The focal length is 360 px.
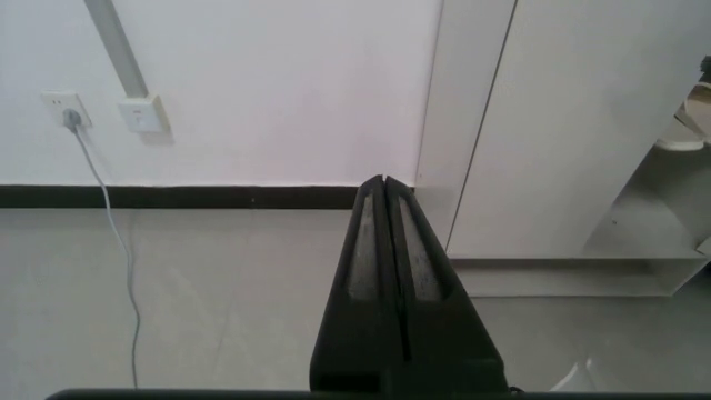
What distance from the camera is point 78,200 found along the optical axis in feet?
3.019

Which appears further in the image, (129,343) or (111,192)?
(111,192)

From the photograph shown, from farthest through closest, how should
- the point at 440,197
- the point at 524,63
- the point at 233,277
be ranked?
the point at 233,277 → the point at 440,197 → the point at 524,63

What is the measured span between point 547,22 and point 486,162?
0.199 metres

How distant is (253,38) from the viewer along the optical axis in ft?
2.284

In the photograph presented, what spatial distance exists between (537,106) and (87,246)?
1.002 meters

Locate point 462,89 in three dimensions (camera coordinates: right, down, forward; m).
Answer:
(0.170, -0.176, 0.561)

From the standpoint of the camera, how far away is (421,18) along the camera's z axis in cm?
68.1

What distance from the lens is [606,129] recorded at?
0.517m

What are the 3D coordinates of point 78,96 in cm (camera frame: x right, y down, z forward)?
(-57.8, -22.4, 75.4)

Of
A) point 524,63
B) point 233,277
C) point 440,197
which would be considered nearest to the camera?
point 524,63

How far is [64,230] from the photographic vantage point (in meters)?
0.899

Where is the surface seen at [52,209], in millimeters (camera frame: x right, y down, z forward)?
(-784, 17, 935)

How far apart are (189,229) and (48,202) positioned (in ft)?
1.236

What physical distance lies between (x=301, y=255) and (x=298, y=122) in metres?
0.311

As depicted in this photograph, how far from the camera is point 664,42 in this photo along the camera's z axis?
437mm

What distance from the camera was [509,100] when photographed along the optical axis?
476mm

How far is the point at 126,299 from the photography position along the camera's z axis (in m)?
0.788

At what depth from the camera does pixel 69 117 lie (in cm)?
77.5

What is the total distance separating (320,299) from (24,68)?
0.755 m

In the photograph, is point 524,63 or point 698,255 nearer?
point 524,63

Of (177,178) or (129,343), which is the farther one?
(177,178)

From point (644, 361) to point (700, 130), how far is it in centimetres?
47.8
